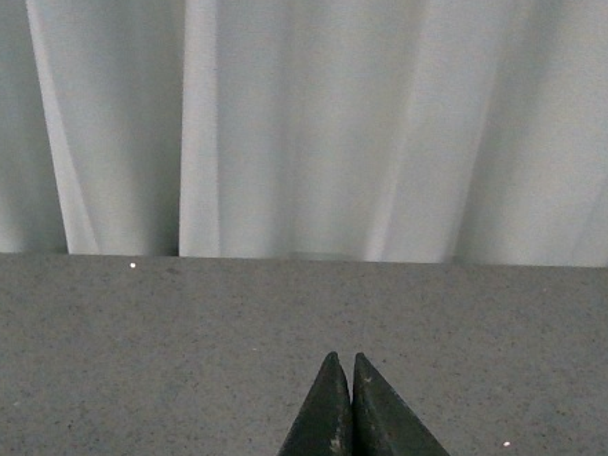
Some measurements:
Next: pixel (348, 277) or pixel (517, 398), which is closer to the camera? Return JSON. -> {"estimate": "pixel (517, 398)"}
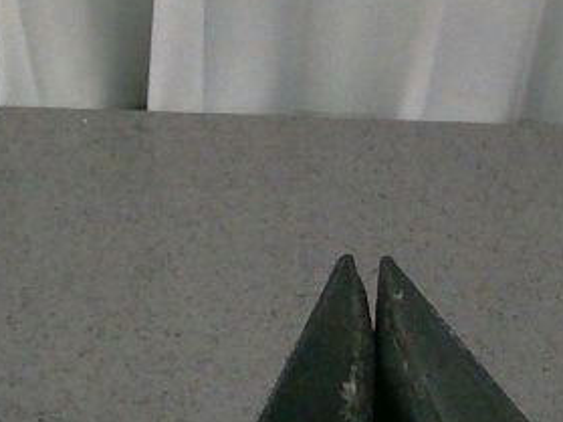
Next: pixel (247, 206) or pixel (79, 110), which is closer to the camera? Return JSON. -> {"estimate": "pixel (247, 206)"}
